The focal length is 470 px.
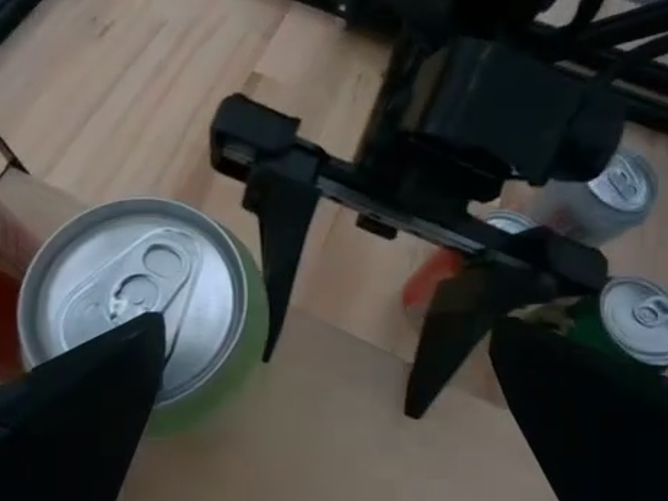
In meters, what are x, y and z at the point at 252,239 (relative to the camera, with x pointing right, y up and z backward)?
(-0.070, 0.009, -0.399)

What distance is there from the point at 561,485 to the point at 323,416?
0.471ft

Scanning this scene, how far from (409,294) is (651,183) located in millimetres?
180

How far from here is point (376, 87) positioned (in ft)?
1.59

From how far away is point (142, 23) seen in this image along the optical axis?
18.56 inches

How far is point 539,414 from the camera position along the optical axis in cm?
9.4

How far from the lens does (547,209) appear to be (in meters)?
0.36

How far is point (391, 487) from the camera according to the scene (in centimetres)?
21.2

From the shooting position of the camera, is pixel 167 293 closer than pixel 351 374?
Yes

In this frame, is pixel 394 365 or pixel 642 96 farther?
pixel 642 96

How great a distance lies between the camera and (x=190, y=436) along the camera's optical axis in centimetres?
20.7

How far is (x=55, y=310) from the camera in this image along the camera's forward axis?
106mm

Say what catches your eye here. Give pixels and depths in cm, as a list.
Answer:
- pale green can [203,314]: 11.1 cm

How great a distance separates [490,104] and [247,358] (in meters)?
0.10

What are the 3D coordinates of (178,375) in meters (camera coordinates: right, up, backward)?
(-0.036, -0.029, -0.105)

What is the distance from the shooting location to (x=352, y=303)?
393 millimetres

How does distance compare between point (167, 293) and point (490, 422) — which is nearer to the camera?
point (167, 293)

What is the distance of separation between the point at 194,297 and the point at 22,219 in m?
0.18
